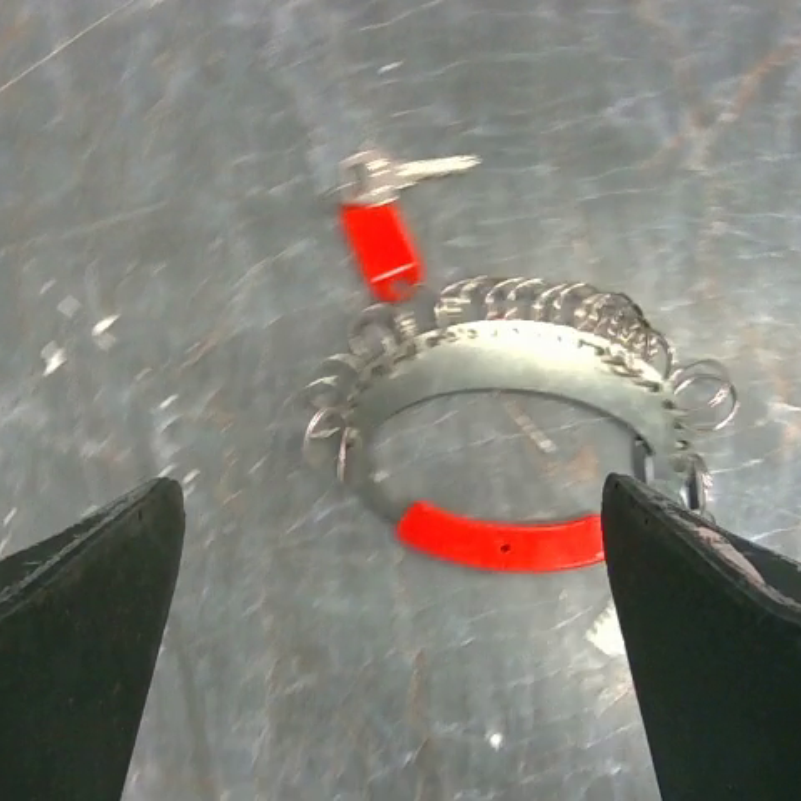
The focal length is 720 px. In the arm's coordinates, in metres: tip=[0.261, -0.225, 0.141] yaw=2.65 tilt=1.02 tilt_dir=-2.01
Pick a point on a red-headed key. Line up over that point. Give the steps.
Red-headed key: at (379, 176)
Spot straight below the gripper: (423, 497)
Offset right in the image ≈ -0.016 m
Offset up in the image ≈ 0.130 m
Image right, in the arm's axes = (cos(yaw), sin(yaw)) = (cos(2.65), sin(2.65)) = (-0.882, 0.472)
Image up, in the arm's axes = (-sin(yaw), cos(yaw)) = (-0.472, -0.882)
Move = offset right * image right + offset up * image up = -0.016 * (-0.882, 0.472) + 0.130 * (-0.472, -0.882) = (-0.047, -0.122) m
New position = tip + move = (0.261, -0.225) + (-0.047, -0.122) = (0.214, -0.347) m
Distance to move = sqrt((-0.047)^2 + (-0.122)^2) = 0.131 m
Lined up already (within 0.02 m)? 0.131 >= 0.02, so no
